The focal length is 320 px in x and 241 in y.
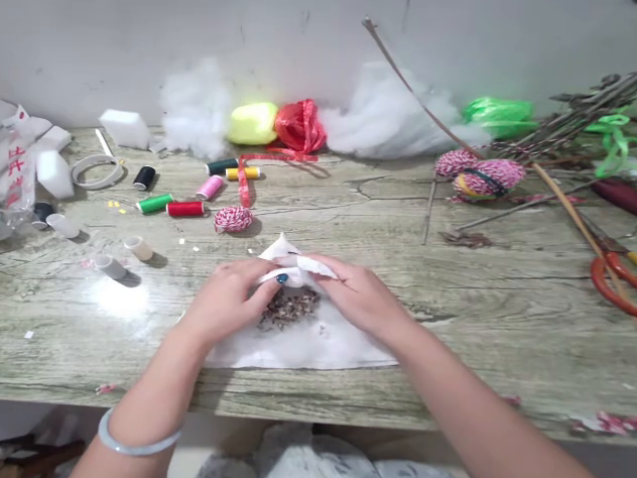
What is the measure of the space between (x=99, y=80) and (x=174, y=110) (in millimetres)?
146

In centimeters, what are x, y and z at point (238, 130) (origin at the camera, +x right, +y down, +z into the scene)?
(-12.6, -23.5, 49.8)

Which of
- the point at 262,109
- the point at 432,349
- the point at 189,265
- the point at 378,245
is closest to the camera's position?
the point at 432,349

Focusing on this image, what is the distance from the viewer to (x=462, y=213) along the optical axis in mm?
525

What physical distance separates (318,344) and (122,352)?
0.213m

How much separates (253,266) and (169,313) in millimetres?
135

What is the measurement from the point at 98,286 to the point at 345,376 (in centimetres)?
31.3

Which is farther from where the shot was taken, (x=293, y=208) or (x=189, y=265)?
(x=293, y=208)

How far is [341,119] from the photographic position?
1.778 ft

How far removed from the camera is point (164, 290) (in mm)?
359

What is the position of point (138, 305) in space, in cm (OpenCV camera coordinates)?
(-21.3, 10.8, 34.1)

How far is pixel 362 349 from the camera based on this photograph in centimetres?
36.4

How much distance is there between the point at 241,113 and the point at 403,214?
0.324 meters

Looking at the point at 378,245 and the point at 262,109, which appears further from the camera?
the point at 262,109

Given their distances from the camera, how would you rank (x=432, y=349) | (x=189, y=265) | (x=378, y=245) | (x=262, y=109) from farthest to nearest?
1. (x=262, y=109)
2. (x=378, y=245)
3. (x=189, y=265)
4. (x=432, y=349)

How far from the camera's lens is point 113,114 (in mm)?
435

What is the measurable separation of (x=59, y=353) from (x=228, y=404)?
19.8 cm

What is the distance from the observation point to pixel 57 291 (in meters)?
0.326

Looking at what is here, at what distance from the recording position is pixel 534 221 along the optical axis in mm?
534

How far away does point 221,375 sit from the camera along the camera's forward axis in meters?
0.316

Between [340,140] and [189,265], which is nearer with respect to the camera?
[189,265]

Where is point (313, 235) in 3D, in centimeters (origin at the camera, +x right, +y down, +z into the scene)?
(-0.9, -0.6, 45.0)

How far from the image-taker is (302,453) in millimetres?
378
